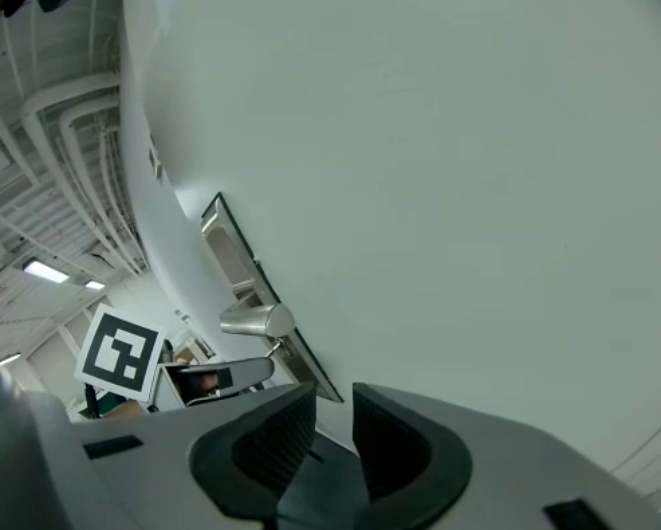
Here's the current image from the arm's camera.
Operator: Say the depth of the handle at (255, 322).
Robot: About 0.133 meters.
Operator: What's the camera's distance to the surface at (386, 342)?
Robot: About 0.163 meters.
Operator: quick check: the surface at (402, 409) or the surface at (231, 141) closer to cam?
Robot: The surface at (402, 409).
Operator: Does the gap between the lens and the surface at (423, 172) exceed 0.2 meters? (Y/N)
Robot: N.
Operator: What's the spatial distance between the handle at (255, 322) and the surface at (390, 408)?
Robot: About 0.102 meters.
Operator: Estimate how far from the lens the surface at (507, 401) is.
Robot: About 0.114 meters.
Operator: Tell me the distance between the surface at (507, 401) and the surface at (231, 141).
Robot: About 0.328 meters.
